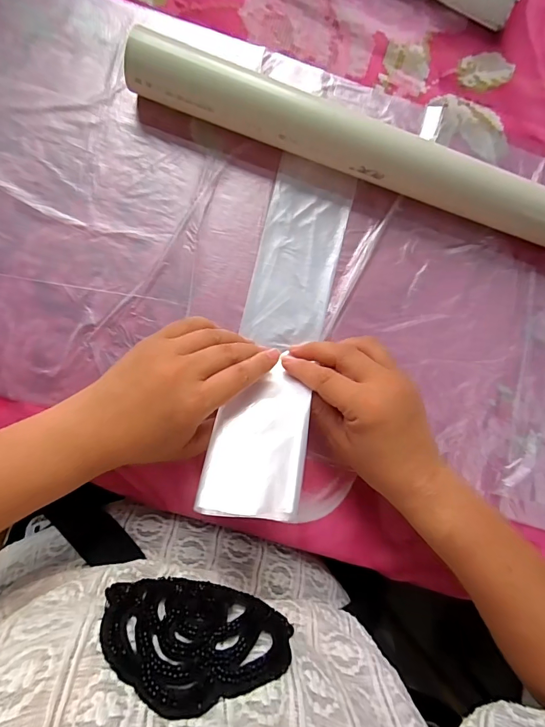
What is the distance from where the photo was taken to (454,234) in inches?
12.68

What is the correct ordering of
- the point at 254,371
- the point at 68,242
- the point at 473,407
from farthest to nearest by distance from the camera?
the point at 473,407
the point at 68,242
the point at 254,371

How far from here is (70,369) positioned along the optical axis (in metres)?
0.282

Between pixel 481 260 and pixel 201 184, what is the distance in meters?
0.235

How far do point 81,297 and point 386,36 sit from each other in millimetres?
318

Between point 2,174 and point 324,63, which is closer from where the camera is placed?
point 2,174

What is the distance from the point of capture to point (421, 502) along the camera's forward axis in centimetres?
25.1

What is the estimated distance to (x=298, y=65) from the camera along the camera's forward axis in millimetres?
306

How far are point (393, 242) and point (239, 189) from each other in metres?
0.130

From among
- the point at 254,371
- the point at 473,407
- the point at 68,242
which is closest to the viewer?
the point at 254,371

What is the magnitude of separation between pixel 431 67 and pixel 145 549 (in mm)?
446

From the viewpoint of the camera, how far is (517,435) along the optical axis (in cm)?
32.3

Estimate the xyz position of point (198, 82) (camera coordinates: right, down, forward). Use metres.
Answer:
(-0.050, -0.191, 0.266)

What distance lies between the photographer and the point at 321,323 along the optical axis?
307 mm

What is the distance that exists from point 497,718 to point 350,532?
0.131m

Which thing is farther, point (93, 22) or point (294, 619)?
point (93, 22)

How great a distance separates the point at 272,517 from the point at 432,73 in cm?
36.5

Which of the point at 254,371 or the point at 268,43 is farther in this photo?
the point at 268,43

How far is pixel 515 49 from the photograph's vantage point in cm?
33.2

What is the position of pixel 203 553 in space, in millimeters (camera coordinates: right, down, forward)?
(-53, 146, 300)

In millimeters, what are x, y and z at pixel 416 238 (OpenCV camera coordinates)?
(117, -102, 319)

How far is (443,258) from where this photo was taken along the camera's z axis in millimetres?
320

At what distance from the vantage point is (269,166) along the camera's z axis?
304 mm
